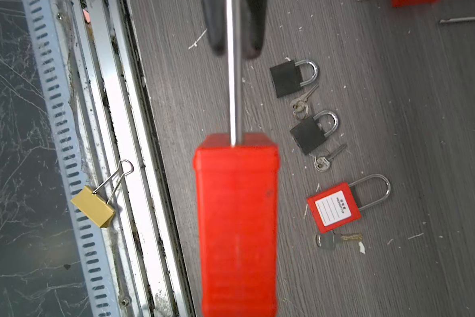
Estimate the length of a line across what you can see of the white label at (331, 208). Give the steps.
Real span ≈ 3.1 cm
Endpoints: (319, 214), (346, 202)
Span in pixels = √((346 − 319)² + (214 − 202)²) = 30 px
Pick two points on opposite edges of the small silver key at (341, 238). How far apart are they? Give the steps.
Real span ≈ 5.2 cm
Endpoints: (315, 243), (362, 235)
Span in pixels = √((362 − 315)² + (243 − 235)²) = 48 px
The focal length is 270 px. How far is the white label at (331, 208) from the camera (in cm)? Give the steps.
Distance = focal length × real span ÷ span in pixels = 270 × 3.1 ÷ 30 = 27.9 cm
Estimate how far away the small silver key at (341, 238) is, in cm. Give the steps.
Distance = focal length × real span ÷ span in pixels = 270 × 5.2 ÷ 48 = 29.2 cm
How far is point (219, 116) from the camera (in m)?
0.33
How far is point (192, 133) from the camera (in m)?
0.34
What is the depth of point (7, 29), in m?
0.37
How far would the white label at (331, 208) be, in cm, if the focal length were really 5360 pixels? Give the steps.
Distance = focal length × real span ÷ span in pixels = 5360 × 3.1 ÷ 30 = 553.9 cm
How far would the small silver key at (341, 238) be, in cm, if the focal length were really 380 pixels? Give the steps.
Distance = focal length × real span ÷ span in pixels = 380 × 5.2 ÷ 48 = 41.2 cm
